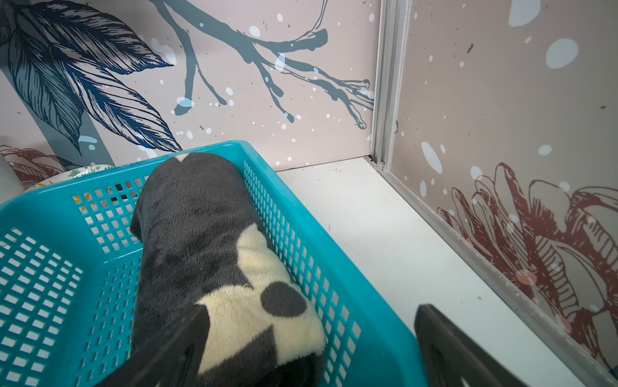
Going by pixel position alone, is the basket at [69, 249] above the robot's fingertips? Yes.
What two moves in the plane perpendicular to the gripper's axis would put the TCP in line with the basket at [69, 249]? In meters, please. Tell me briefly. Move the gripper 0.298 m left and 0.091 m down.
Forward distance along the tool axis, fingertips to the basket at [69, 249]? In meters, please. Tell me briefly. 0.146 m.
